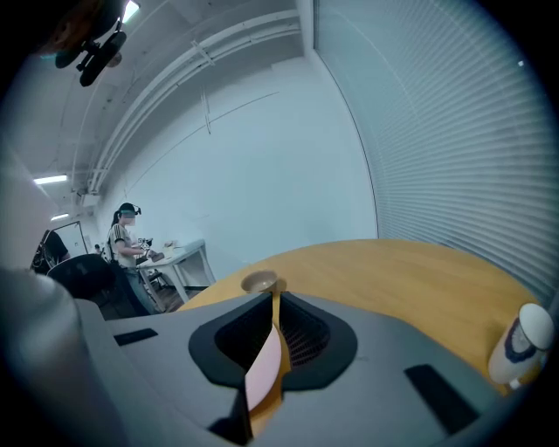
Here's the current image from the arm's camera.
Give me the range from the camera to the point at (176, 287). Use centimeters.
106.6 cm.
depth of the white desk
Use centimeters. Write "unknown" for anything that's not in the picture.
117.0 cm.
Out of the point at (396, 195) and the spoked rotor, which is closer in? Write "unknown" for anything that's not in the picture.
unknown
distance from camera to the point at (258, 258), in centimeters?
142.9 cm.
